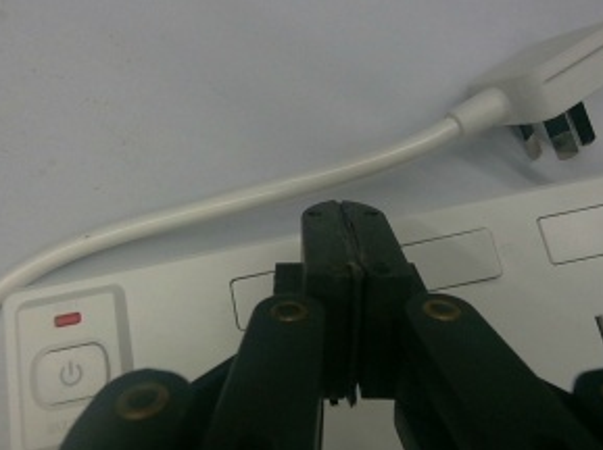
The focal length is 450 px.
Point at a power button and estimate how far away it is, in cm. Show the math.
Pixel: (71, 373)
Opposite edges: (35, 382), (106, 365)
Apparent size = √((106 - 35)² + (382 - 365)²) = 73 px
Actual size ≈ 1.9 cm
Depth = focal length × actual size / apparent size = 450 × 1.9 / 73 = 11.7 cm
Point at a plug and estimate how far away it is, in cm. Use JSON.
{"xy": [562, 69], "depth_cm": 12.4}
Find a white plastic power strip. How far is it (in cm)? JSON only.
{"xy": [593, 263], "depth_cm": 12.3}
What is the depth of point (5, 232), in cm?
15.2
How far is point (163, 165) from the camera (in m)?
0.16
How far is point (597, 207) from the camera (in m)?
0.13
